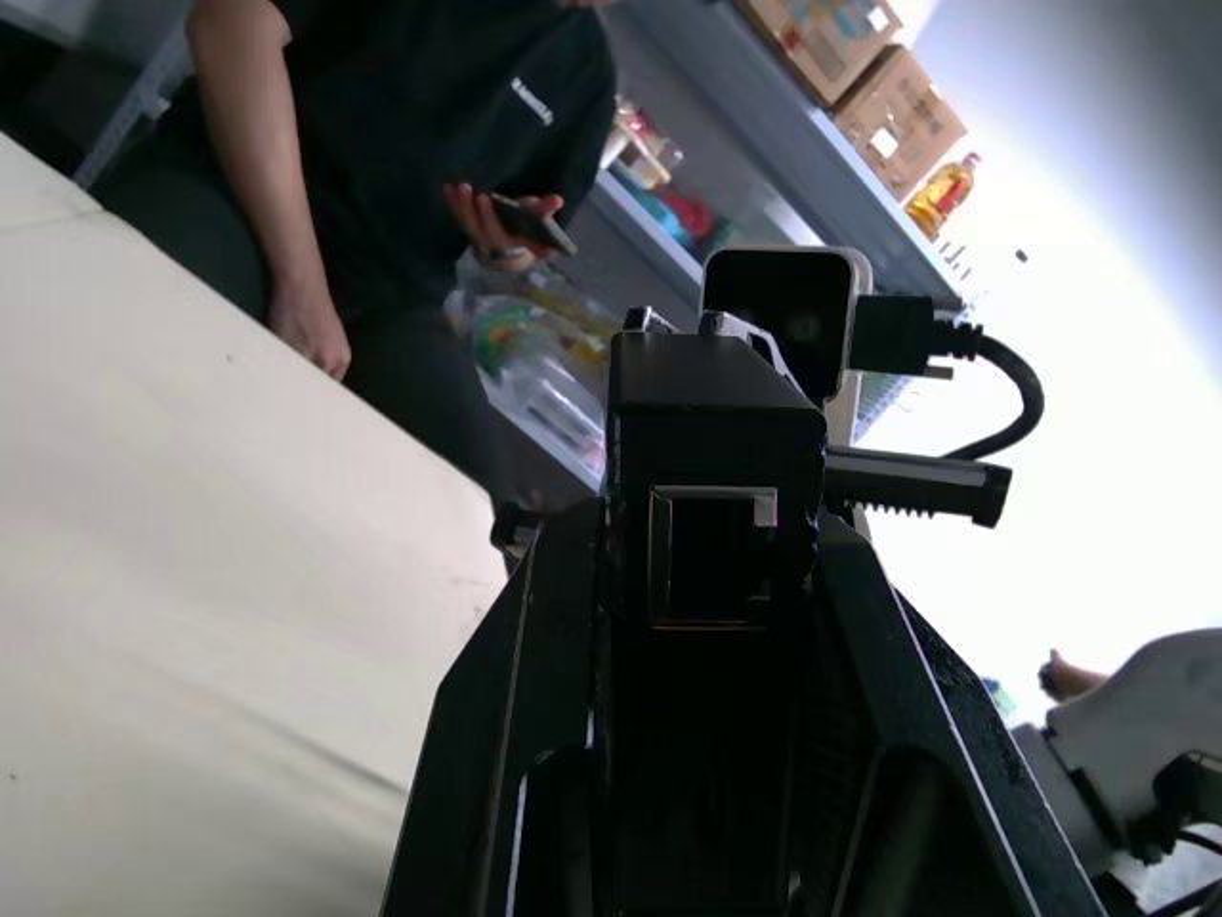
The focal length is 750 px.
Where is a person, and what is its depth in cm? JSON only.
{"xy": [382, 172], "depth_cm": 92.5}
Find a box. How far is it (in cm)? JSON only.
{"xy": [896, 119], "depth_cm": 142.9}
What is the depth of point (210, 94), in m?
0.818
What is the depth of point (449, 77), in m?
0.918
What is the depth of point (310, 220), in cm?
86.2
